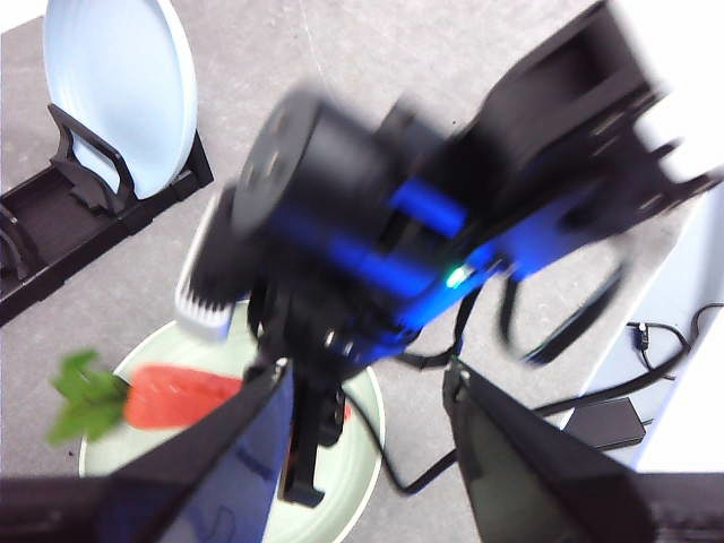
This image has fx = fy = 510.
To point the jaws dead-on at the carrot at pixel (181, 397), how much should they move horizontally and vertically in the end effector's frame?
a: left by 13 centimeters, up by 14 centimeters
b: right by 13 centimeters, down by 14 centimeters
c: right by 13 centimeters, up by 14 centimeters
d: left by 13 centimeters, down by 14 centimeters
d
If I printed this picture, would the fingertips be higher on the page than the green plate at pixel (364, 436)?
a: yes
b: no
a
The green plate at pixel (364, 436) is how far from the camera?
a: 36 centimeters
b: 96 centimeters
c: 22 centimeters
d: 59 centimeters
a
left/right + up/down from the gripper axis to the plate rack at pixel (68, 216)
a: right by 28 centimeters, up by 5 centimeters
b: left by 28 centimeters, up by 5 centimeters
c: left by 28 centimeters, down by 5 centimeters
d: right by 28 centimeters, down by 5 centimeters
c
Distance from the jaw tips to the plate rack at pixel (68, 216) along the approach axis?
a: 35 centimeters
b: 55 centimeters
a
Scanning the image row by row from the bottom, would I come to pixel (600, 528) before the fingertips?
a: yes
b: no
a
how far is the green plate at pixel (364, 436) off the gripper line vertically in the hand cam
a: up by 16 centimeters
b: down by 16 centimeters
b
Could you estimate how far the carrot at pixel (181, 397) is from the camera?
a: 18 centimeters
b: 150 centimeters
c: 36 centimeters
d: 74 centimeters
c
